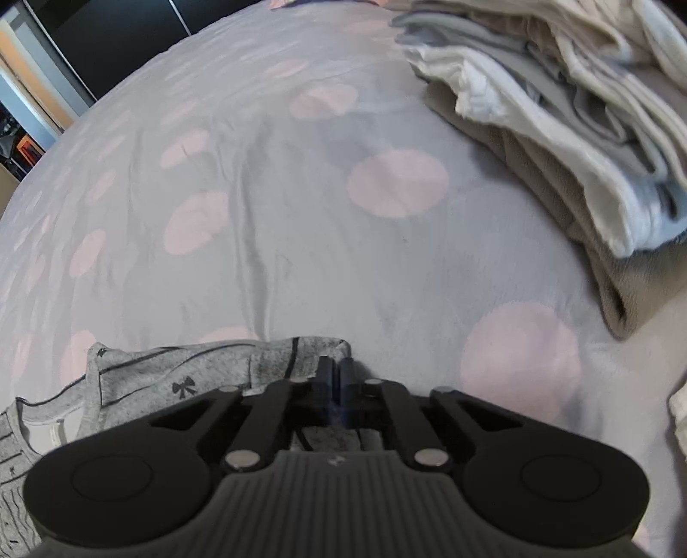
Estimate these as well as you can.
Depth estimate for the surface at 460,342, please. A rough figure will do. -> 16 cm.
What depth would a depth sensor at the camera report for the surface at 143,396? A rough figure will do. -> 16 cm.
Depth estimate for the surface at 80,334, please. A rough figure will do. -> 24 cm.
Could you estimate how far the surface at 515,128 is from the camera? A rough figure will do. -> 14 cm.
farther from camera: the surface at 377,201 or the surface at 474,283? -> The surface at 377,201.
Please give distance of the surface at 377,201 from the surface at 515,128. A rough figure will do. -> 10 cm.
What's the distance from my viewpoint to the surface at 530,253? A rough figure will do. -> 17 cm.
